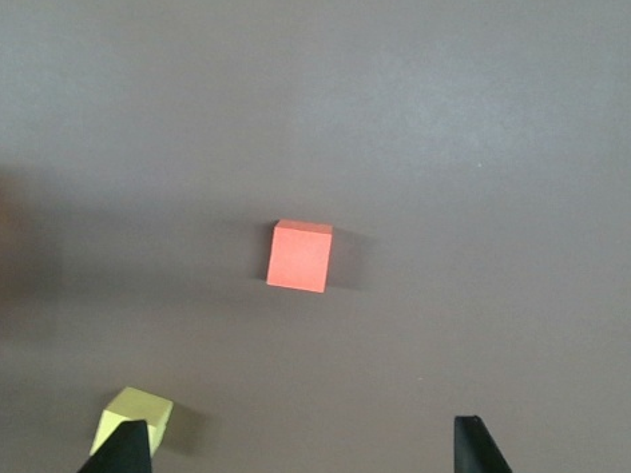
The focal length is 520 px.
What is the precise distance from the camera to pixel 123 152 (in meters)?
0.586

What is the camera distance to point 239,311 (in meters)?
0.608

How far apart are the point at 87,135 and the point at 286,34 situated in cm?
24.8

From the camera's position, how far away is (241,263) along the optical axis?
59.8cm

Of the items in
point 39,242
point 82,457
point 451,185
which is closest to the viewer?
point 451,185

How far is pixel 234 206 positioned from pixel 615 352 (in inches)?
18.68

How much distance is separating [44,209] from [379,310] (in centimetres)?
40.1

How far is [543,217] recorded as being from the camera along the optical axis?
0.570m

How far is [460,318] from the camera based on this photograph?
23.39 inches

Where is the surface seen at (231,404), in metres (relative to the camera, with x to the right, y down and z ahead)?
(-0.100, 0.202, 0.627)

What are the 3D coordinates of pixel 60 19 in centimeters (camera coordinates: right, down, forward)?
(-27.5, -23.5, 56.6)

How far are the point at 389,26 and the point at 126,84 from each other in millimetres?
293

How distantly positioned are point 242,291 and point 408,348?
0.670 ft

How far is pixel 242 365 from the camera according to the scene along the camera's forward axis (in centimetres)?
61.8

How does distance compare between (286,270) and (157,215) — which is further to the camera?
(157,215)

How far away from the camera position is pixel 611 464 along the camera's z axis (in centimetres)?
61.2

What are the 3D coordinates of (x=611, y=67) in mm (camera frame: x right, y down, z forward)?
(319, -182, 539)

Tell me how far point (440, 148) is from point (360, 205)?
0.353 feet

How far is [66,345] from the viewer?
627 mm

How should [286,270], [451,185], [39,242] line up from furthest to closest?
1. [39,242]
2. [451,185]
3. [286,270]

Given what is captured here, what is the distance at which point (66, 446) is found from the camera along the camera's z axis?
64.9 centimetres

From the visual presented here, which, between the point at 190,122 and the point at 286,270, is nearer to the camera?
the point at 286,270
